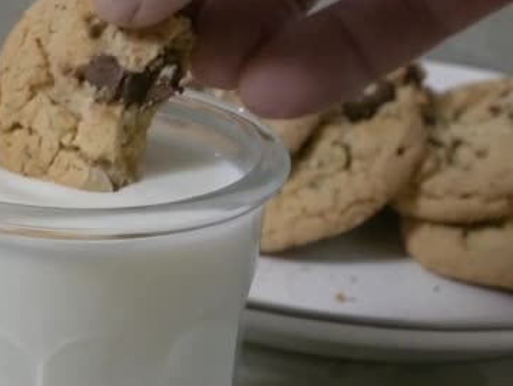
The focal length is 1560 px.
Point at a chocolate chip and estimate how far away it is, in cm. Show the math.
Location: (133, 82)
Edges: (79, 76), (181, 81)
Span in the image = sqrt((181 - 79)^2 + (81 - 76)^2) = 102 px
Actual span: about 2.0 cm
Distance = focal length * actual span / span in the image = 1560 * 2.0 / 102 = 30.6 cm
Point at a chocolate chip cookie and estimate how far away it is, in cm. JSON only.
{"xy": [82, 86], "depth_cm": 31.1}
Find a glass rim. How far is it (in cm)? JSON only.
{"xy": [13, 211], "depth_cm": 27.7}
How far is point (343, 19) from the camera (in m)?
0.373
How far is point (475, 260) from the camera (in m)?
0.397
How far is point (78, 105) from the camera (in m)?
0.313
